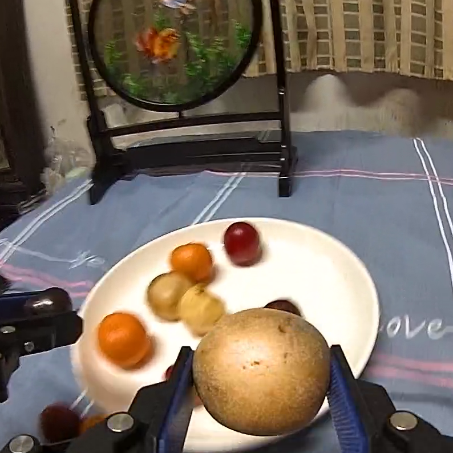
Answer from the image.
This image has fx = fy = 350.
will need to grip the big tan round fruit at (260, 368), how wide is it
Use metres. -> About 0.042 meters, judging by the image.
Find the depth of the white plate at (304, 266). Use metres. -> The camera is 0.340 meters from the white plate at (304, 266).
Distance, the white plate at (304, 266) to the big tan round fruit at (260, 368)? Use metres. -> Just about 0.247 meters.
